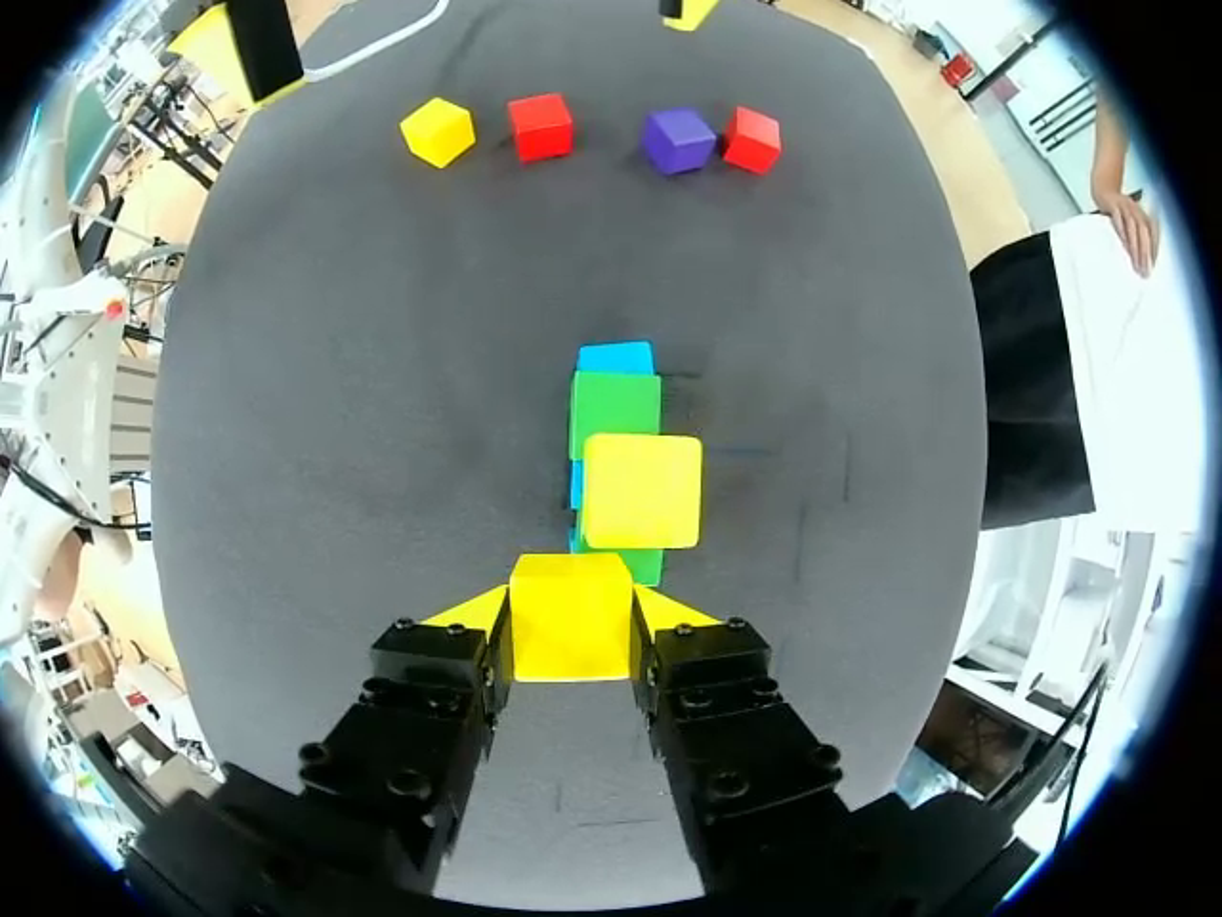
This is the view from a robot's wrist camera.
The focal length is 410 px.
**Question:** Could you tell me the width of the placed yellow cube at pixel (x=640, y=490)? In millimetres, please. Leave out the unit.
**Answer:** 31

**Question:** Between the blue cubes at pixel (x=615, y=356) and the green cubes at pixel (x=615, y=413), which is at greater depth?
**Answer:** blue cubes

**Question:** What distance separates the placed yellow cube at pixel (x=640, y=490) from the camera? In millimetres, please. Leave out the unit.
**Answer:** 104

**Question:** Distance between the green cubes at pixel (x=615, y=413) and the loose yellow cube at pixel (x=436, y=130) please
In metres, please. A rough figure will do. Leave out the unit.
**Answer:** 0.19

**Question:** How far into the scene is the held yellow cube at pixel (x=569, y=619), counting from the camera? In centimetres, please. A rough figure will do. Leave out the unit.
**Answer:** 9

